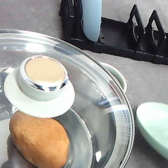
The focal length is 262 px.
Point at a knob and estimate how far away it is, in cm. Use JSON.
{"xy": [43, 75], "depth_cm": 25.8}
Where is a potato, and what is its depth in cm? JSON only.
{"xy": [39, 141], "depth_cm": 32.2}
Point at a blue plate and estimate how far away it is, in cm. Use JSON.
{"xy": [89, 9], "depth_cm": 48.2}
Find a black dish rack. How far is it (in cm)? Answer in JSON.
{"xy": [127, 37], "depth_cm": 69.0}
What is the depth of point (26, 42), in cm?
35.8
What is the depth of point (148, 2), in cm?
86.5
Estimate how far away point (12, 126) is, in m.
0.334
